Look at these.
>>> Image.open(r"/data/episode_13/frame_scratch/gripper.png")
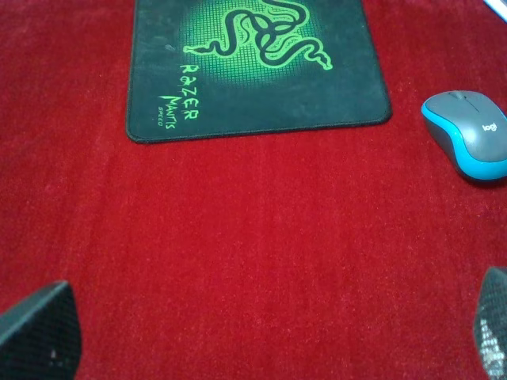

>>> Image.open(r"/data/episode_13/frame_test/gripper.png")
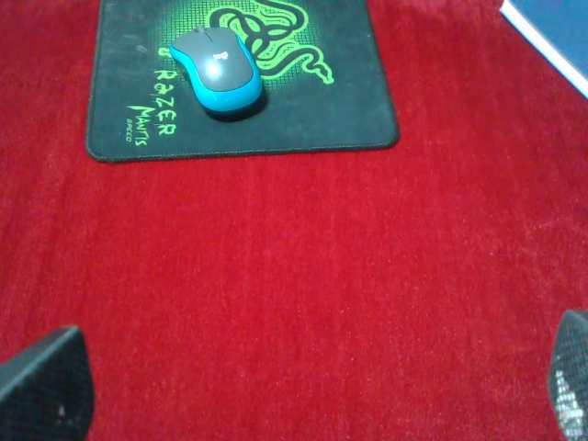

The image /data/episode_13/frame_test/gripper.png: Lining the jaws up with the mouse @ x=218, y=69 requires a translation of 6.4 centimeters left and 1.6 centimeters up.
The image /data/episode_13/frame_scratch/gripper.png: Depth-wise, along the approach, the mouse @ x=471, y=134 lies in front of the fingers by 26.6 centimeters.
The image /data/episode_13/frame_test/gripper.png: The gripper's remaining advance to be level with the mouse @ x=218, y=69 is 34.1 centimeters.
